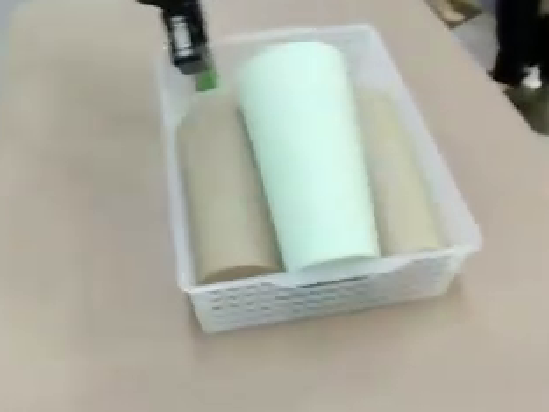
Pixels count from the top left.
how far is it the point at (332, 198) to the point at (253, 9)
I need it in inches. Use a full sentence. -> The Euclidean distance from the point at (332, 198) to the point at (253, 9) measures 19.8 in.
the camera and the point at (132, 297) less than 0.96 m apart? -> Yes.
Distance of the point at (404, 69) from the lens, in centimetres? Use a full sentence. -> In this image, the depth of the point at (404, 69) is roughly 72.3 cm.
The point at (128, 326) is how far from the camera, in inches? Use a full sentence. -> The point at (128, 326) appears at a camera distance of 18.7 in.
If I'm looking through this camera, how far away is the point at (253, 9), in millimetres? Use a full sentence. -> From where the picture was taken, the point at (253, 9) is about 839 mm away.
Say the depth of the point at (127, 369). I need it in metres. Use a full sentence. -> Along the camera's viewing axis, the point at (127, 369) is 0.448 m out.
